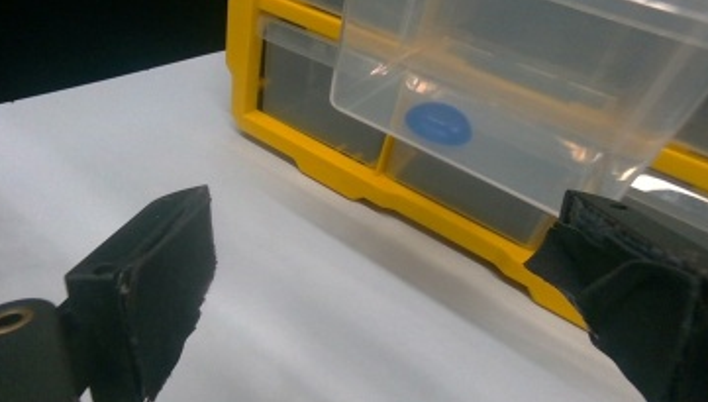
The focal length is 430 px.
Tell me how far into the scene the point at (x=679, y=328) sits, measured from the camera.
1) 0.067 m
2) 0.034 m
1)
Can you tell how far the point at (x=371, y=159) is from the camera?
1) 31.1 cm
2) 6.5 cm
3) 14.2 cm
1)
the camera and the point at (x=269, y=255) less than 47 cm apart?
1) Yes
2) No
1)
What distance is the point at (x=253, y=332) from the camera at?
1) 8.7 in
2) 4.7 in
1)
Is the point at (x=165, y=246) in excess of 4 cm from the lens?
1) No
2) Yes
2)
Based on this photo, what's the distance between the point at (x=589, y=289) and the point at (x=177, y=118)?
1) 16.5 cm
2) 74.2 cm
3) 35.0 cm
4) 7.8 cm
3)
